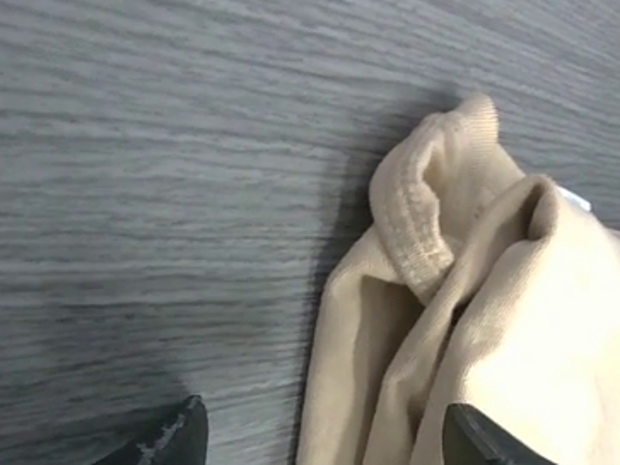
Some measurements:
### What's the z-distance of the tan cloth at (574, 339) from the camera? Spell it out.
twenty centimetres

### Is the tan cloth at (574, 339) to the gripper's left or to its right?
right

